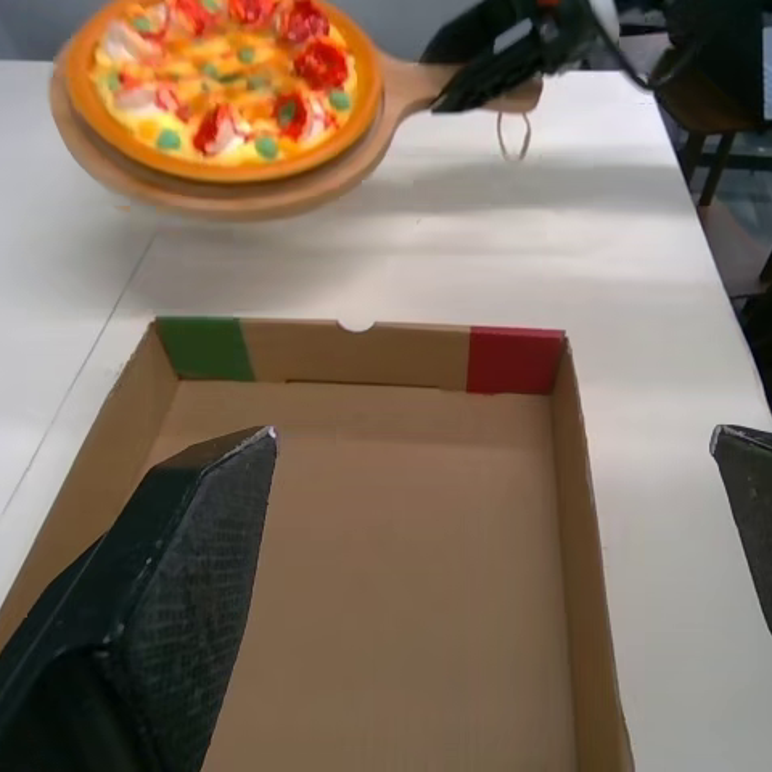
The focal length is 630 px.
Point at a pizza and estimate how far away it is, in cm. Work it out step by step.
Pixel: (225, 84)
Opposite edges: (90, 86), (364, 86)
Apparent size = 364 - 90 = 274 px
Physical size ~ 14.4 cm
Depth = focal length * physical size / apparent size = 630 * 14.4 / 274 = 33.1 cm
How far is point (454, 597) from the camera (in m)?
0.269
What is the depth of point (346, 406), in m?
0.336
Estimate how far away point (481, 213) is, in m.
0.452
